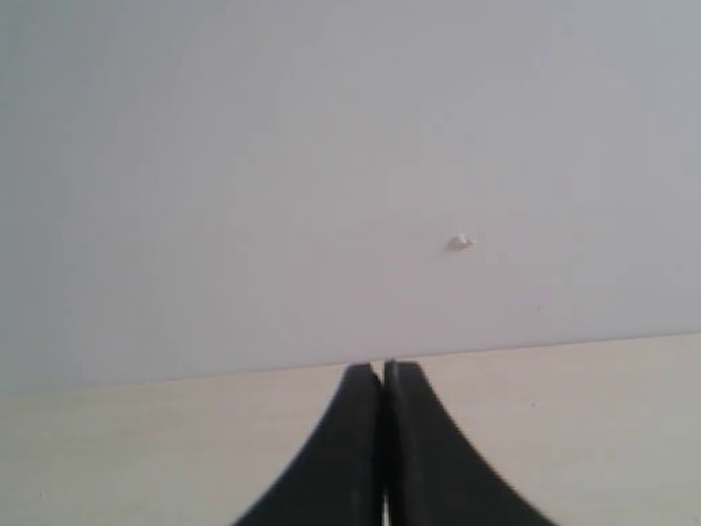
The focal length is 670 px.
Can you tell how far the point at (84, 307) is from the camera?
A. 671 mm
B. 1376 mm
A
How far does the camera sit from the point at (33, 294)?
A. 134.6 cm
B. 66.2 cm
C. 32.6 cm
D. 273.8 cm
B
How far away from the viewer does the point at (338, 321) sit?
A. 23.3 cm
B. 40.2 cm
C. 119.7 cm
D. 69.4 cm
D
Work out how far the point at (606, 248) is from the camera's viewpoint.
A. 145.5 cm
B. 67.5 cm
B
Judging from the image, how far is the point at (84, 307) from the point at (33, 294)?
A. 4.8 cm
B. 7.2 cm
A
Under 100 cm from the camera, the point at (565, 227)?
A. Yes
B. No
A
